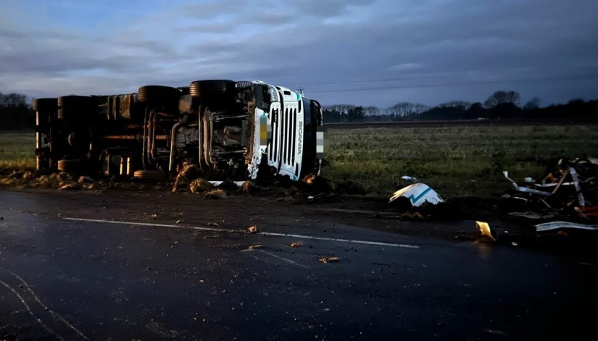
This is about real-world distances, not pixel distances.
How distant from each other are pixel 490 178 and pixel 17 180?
12.0 meters

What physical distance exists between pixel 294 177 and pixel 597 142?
18197 millimetres

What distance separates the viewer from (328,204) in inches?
322

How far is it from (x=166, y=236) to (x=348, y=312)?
10.3 feet

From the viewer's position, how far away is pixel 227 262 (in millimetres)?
4613

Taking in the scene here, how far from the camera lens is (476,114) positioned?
6819 cm

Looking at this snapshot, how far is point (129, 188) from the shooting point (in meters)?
10.6

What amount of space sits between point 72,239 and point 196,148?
5186 millimetres

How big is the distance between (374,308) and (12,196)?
8.76m

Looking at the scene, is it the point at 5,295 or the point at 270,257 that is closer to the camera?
the point at 5,295

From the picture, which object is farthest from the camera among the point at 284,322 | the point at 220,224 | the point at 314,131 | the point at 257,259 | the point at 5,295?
the point at 314,131

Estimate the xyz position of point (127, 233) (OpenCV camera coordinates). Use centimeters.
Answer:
(-218, 80, 593)

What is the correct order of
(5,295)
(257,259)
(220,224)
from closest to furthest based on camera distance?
(5,295), (257,259), (220,224)

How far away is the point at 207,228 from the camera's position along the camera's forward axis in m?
6.22

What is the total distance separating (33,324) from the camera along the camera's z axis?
323 centimetres

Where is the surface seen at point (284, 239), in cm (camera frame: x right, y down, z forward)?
(-17, 82, 553)

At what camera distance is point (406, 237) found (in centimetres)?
560

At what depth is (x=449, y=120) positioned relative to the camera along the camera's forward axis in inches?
2569

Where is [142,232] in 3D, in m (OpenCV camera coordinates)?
(-2.01, 0.80, 5.98)

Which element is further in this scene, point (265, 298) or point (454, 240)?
point (454, 240)

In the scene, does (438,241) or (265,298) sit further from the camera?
(438,241)

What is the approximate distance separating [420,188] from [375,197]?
4.39 feet

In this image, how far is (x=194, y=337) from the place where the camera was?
3.01m
